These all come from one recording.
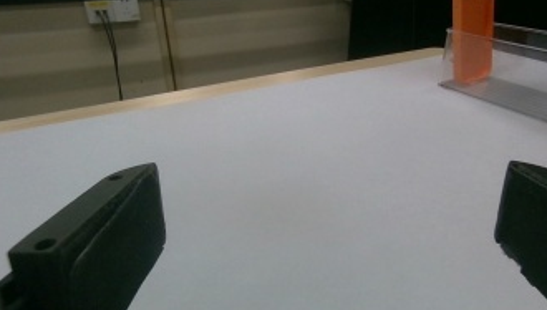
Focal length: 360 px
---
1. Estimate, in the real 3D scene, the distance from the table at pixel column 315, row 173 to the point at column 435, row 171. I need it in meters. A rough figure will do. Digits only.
0.10
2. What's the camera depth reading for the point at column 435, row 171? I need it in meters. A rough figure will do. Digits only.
0.29
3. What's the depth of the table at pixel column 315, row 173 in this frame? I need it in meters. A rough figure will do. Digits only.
0.29
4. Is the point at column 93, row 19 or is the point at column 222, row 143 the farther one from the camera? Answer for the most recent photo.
point at column 93, row 19
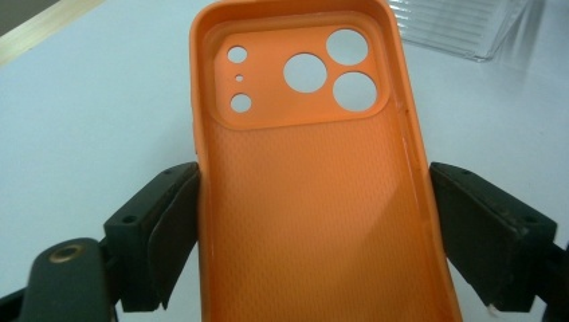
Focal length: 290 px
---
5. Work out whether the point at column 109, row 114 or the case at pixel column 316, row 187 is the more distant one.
point at column 109, row 114
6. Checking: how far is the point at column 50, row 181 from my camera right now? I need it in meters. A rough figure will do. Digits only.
0.19
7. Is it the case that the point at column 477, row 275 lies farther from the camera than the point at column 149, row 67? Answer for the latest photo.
no
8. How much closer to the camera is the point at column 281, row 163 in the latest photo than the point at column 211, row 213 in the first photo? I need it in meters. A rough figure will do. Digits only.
0.16
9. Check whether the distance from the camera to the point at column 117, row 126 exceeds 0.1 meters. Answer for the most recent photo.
yes
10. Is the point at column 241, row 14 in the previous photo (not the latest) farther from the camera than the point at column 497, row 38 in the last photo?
yes
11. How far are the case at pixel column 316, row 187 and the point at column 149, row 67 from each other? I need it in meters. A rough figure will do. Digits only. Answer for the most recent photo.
0.21
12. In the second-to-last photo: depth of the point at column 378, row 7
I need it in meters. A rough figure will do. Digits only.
1.39
